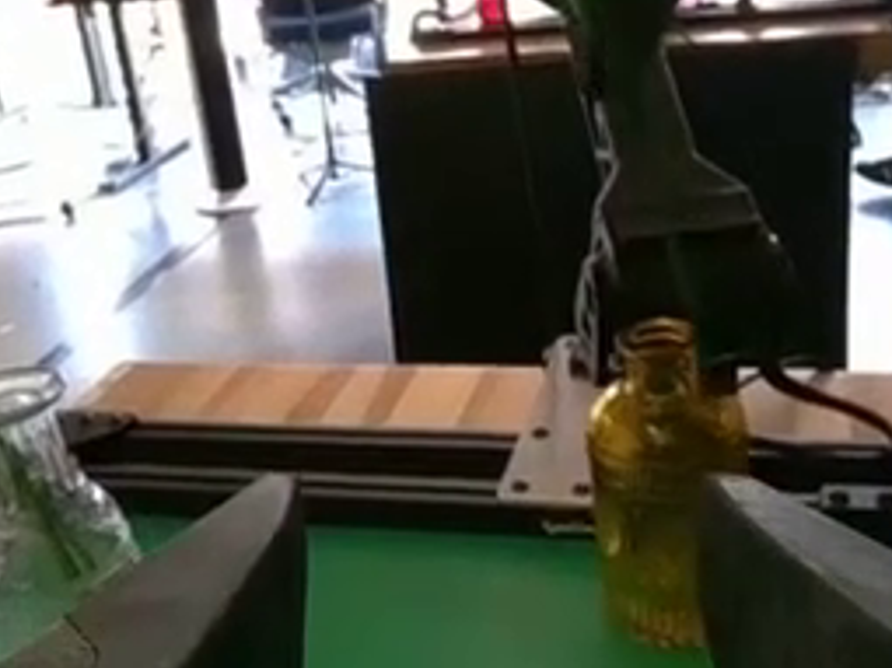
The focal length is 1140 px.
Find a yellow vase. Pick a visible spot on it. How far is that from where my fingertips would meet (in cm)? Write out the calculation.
Where the fingertips would meet: at (501, 534), depth ≈ 11.0 cm
Yellow vase: at (669, 435), depth ≈ 44.5 cm
Ahead = object depth - fingertip depth = 44.5 - 11.0 = 33.5 cm
Right of the fingertips ≈ 9.7 cm
Down from the fingertips ≈ 2.0 cm
Distance = √(ahead² + right² + down²) = √(33.5² + 9.7² + 2.0²) = 34.9 cm
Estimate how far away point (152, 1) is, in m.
4.205
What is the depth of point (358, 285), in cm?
325.5
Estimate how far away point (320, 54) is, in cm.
413.6
